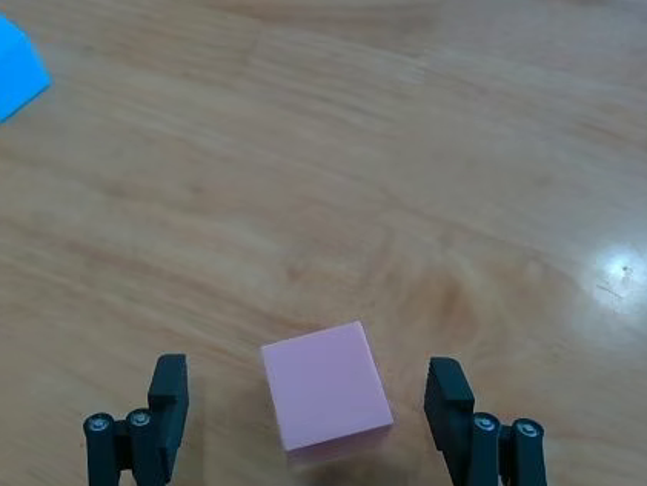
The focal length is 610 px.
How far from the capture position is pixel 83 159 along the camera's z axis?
0.242 meters

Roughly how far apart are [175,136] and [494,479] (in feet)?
0.583

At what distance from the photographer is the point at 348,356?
171 millimetres

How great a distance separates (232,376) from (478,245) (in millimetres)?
99

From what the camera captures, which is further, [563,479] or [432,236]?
[432,236]

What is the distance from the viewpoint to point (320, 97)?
25.6 centimetres

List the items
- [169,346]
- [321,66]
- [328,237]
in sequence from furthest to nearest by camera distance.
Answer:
[321,66] → [328,237] → [169,346]

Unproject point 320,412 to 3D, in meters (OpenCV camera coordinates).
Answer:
(-0.001, 0.045, 0.164)

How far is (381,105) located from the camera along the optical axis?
254 millimetres

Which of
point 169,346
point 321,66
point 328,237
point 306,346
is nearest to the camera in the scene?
point 306,346

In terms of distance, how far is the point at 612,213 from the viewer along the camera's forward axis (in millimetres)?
230

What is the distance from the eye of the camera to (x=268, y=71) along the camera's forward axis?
0.866 feet

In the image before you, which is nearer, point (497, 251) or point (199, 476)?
point (199, 476)

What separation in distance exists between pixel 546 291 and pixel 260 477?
0.375ft

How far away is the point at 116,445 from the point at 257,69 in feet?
0.582

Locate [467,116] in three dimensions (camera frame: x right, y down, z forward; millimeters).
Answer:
(59, -52, 251)

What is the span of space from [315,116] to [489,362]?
0.119 m

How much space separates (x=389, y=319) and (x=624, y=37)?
0.171m

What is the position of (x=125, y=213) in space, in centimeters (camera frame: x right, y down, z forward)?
(-7.7, -1.2, 22.9)

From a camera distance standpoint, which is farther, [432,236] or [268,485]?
[432,236]

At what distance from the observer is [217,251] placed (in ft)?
0.727

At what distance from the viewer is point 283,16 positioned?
0.281 metres

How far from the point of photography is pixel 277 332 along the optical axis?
20.7 centimetres
